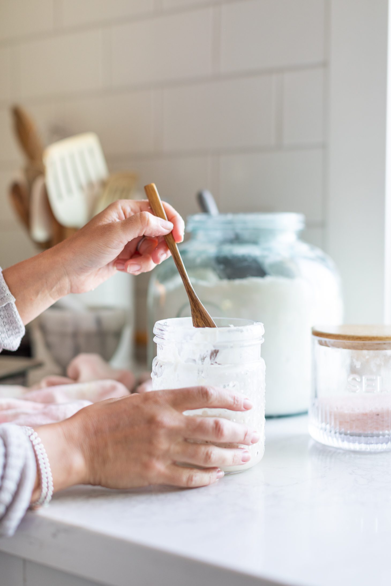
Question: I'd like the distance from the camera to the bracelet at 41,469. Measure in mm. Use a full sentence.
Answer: The bracelet at 41,469 appears at a camera distance of 625 mm.

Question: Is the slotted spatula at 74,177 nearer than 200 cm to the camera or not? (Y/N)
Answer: Y.

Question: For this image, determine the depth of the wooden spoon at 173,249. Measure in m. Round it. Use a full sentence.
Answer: From the lens, the wooden spoon at 173,249 is about 0.75 m away.

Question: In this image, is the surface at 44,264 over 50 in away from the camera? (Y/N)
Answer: N.

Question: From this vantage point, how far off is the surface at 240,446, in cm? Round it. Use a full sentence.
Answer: The z-distance from the camera to the surface at 240,446 is 68 cm.

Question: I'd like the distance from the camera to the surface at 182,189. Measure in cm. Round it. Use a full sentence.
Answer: The distance from the camera to the surface at 182,189 is 114 cm.

